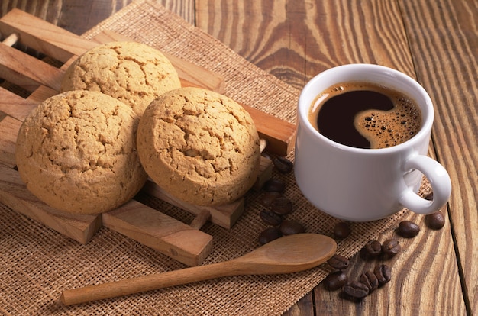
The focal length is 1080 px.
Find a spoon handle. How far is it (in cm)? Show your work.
Location: (148, 283)
Endpoints: (59, 298), (240, 271)
Apparent size = sqrt((240 - 59)^2 + (298 - 271)^2) = 183 px
Physical size ≈ 9.9 cm
Distance = focal length * physical size / apparent size = 1080 * 9.9 / 183 = 58.4 cm
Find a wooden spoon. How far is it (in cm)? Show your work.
Location: (247, 263)
Endpoints: (62, 300), (334, 245)
Apparent size = sqrt((334 - 62)^2 + (300 - 245)^2) = 278 px
Physical size ≈ 15.3 cm
Distance = focal length * physical size / apparent size = 1080 * 15.3 / 278 = 59.4 cm
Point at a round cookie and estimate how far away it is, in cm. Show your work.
Location: (81, 152)
Endpoints: (24, 120), (140, 187)
Apparent size = sqrt((140 - 24)^2 + (187 - 120)^2) = 134 px
Physical size ≈ 7.4 cm
Distance = focal length * physical size / apparent size = 1080 * 7.4 / 134 = 59.6 cm
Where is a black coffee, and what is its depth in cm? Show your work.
Location: (365, 115)
Endpoints: (310, 111), (421, 120)
Apparent size = sqrt((421 - 310)^2 + (120 - 111)^2) = 111 px
Physical size ≈ 6.3 cm
Distance = focal length * physical size / apparent size = 1080 * 6.3 / 111 = 61.3 cm
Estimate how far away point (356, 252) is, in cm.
61.3
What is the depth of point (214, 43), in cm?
75.4
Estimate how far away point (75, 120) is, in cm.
59.6
